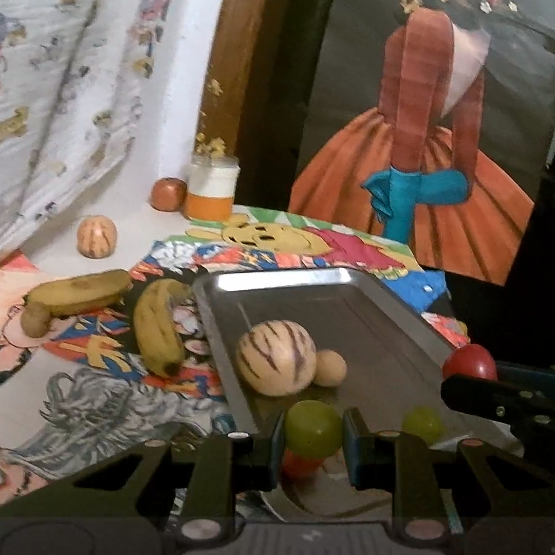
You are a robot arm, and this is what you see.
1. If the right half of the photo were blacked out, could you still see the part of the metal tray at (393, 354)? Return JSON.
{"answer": "no"}
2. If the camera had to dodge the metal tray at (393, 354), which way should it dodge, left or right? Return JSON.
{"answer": "left"}
